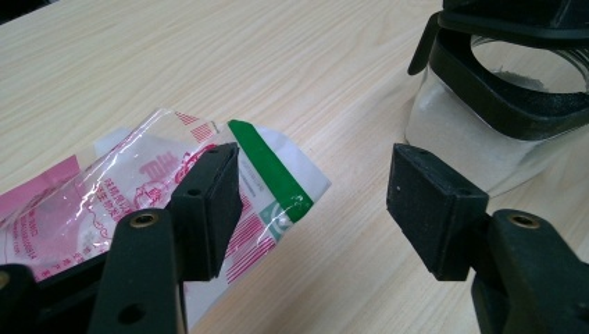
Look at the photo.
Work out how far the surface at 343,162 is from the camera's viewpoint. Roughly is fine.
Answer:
8 in
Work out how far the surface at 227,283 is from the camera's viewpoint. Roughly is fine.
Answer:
5 in
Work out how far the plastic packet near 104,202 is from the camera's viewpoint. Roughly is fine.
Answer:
6 in
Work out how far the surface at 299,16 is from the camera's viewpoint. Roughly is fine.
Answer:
13 in
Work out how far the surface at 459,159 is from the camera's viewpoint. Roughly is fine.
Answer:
7 in
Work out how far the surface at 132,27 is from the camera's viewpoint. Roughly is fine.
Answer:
13 in
